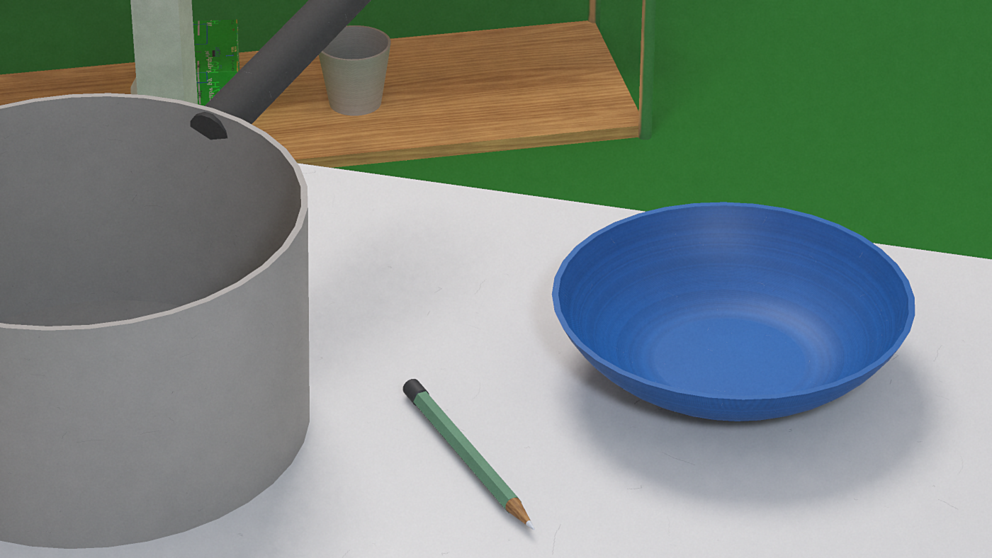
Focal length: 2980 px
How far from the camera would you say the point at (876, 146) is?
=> about 3.40 m
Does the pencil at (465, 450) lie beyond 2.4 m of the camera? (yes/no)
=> no
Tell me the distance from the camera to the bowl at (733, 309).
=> about 1.43 m
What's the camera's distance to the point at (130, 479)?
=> about 1.27 m
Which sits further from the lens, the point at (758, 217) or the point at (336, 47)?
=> the point at (336, 47)
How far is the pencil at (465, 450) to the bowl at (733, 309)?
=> about 0.18 m
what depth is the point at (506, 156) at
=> about 3.37 m
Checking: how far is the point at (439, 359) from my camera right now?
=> about 1.41 m
